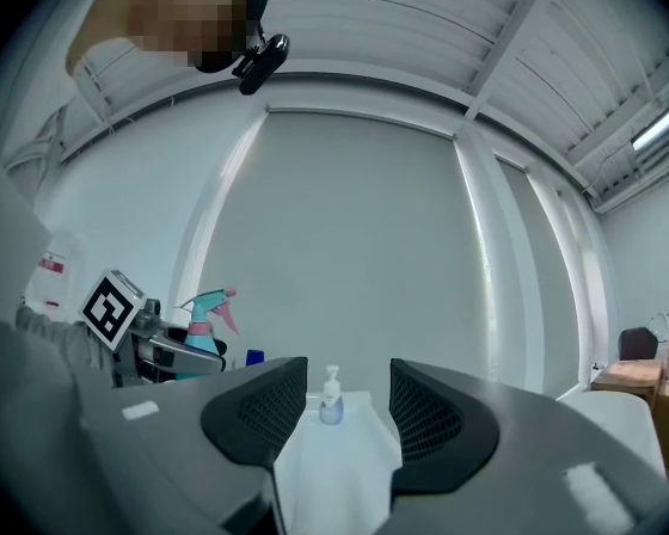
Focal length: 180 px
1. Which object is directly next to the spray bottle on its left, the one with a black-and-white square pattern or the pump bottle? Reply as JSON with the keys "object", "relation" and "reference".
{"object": "device with a black-and-white square pattern", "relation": "next to, on the left", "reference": "spray bottle"}
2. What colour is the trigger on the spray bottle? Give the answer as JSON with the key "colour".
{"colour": "pink"}
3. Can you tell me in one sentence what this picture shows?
A wide-angle view past two dark gripper jaws shows a small pump bottle on a white surface, a spray bottle and a black-and-white marker to the left, and tall covered windows under a white beamed ceiling.
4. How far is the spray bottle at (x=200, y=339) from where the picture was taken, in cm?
Close to 21.2 centimeters.
